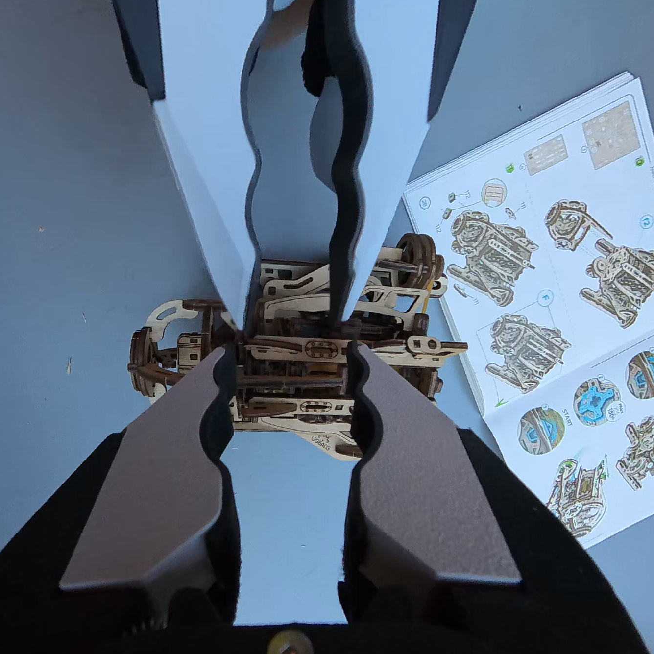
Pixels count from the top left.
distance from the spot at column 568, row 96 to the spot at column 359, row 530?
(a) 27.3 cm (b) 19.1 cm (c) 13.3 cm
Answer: a
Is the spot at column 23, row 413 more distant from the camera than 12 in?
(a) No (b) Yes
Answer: a
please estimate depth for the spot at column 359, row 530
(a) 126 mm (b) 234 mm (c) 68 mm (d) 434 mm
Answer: c
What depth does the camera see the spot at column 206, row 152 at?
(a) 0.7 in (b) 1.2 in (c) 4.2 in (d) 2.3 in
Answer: c
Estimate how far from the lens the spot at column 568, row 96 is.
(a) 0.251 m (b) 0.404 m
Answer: a
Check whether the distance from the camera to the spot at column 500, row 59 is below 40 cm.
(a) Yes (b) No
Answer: a
